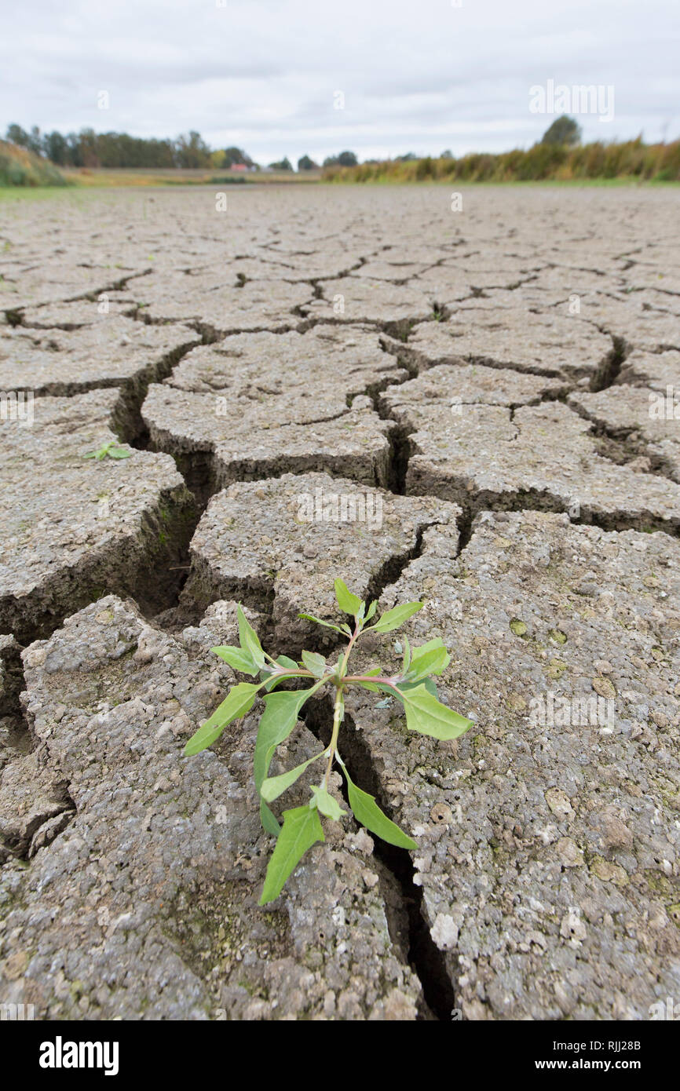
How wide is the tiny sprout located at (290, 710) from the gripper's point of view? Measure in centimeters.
roughly 14.0 cm
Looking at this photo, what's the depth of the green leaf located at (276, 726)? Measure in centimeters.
roughly 27.8 cm
